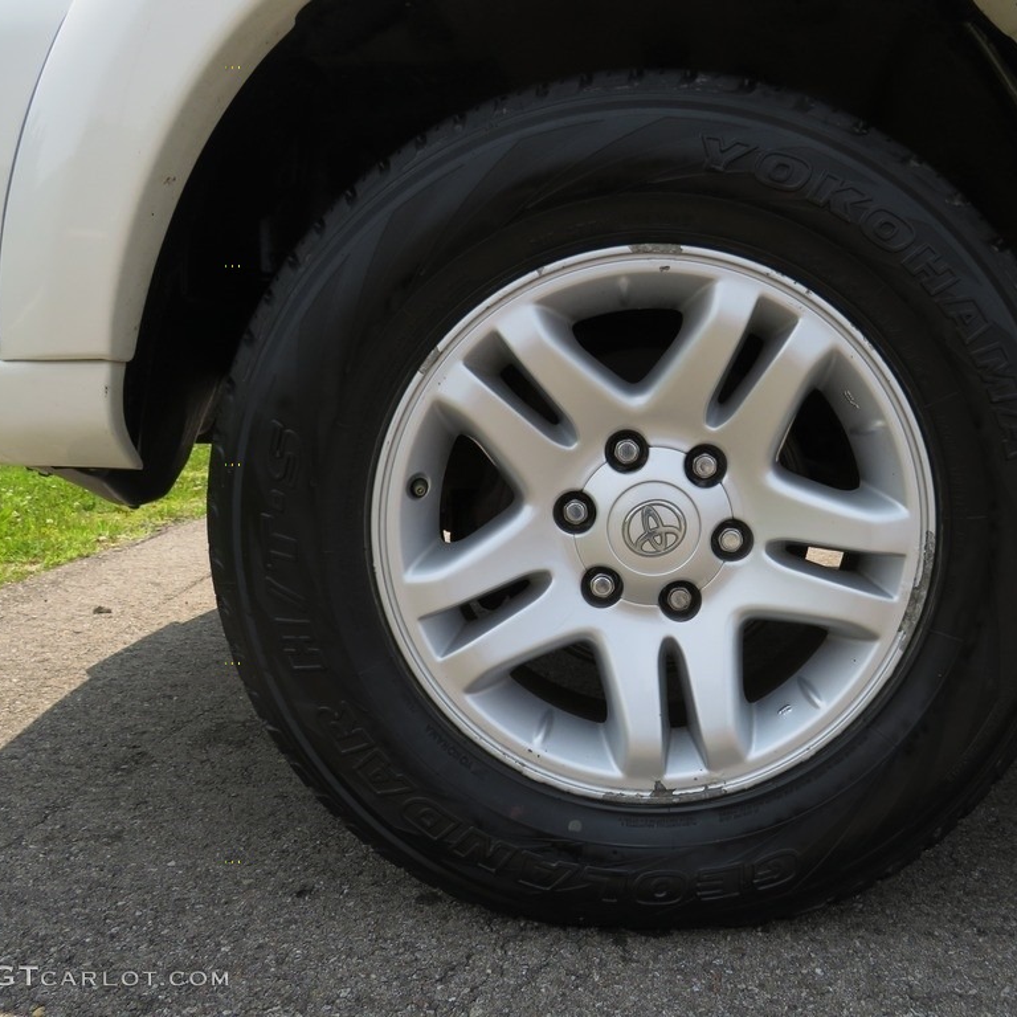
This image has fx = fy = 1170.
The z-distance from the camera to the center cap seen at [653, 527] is 1.018 m.
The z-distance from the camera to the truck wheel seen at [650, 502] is 1.018 m.
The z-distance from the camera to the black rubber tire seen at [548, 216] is 0.976 m.
